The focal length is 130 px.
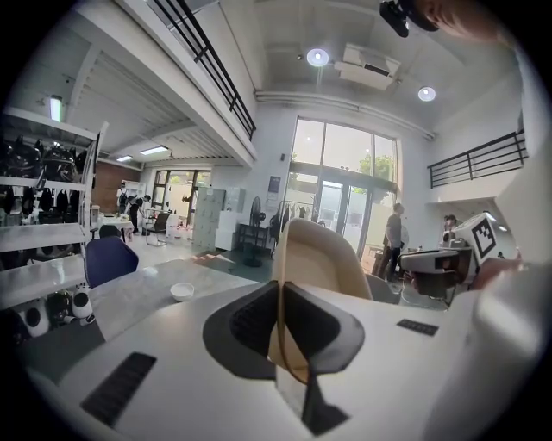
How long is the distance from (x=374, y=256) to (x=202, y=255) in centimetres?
398.3

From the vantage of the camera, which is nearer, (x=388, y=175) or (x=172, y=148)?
(x=172, y=148)

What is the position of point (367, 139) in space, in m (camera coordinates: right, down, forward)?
(2.807, -2.558, 3.233)

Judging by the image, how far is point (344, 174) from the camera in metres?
3.362

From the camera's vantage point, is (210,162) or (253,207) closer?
(253,207)

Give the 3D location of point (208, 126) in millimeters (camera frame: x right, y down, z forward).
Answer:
(-1061, -1440, 1575)

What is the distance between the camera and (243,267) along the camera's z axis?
232.3 cm

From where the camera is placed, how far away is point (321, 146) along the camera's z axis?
3.400 meters

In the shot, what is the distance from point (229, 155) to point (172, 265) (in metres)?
3.433

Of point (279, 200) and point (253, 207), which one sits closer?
point (253, 207)

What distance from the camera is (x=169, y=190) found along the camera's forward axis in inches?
155.29

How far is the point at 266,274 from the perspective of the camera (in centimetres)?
225.8

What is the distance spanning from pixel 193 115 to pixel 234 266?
2502 mm

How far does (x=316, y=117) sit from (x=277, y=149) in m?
1.714

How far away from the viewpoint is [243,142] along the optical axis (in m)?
2.555

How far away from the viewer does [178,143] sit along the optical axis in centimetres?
246.4

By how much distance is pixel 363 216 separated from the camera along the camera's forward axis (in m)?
3.349

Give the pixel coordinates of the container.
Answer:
(317,257)
